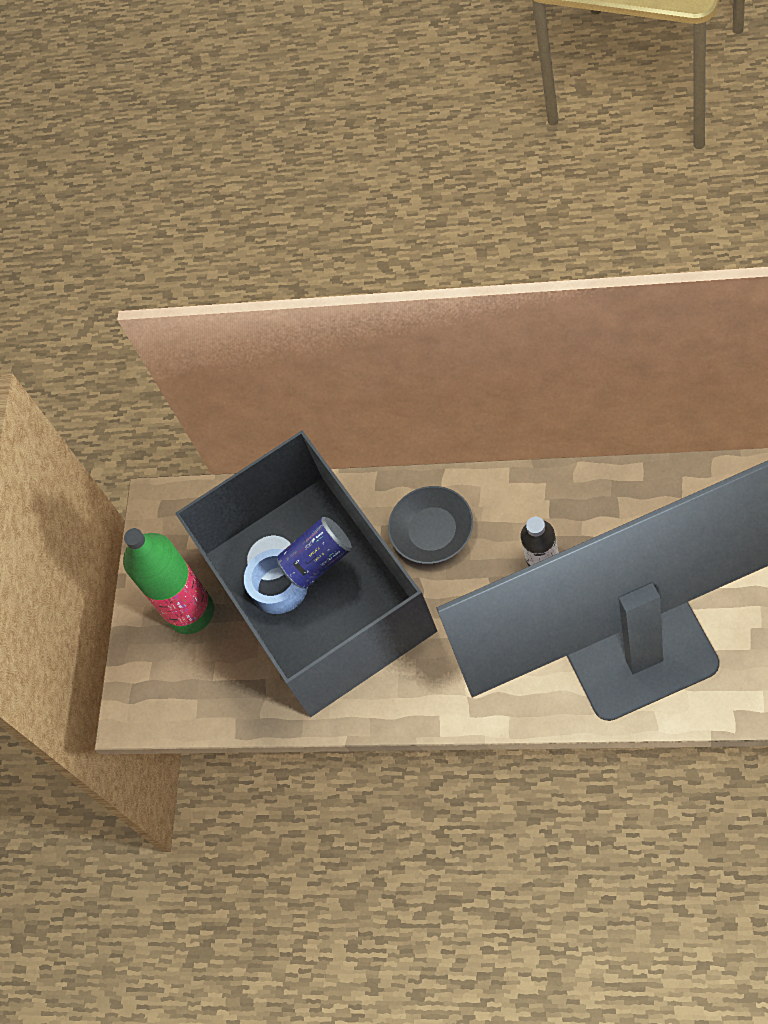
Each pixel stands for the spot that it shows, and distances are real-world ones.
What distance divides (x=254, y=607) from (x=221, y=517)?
16.8 cm

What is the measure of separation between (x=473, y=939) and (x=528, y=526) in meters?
0.983

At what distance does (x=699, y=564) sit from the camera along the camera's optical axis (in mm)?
2258

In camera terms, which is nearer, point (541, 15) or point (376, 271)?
point (541, 15)

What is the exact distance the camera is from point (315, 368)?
9.672ft

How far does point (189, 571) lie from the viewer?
2.546 metres

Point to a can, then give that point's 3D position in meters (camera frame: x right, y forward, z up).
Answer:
[314, 552], at (-0.116, 2.528, -0.068)

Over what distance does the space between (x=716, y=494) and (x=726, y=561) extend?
9.63 inches

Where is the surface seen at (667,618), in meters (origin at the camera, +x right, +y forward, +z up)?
(0.469, 2.502, -0.176)

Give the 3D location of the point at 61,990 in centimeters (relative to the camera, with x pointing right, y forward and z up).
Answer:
(-66.5, 312.3, -98.7)

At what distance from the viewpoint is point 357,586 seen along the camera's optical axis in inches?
103.87

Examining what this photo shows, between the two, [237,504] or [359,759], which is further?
[359,759]

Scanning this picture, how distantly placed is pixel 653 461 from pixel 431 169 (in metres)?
1.519

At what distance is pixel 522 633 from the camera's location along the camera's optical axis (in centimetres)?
222.4

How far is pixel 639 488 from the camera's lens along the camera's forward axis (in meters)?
2.626

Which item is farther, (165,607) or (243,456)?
(243,456)

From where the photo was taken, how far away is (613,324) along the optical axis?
276.4 centimetres

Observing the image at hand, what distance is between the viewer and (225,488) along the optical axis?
259.7 cm
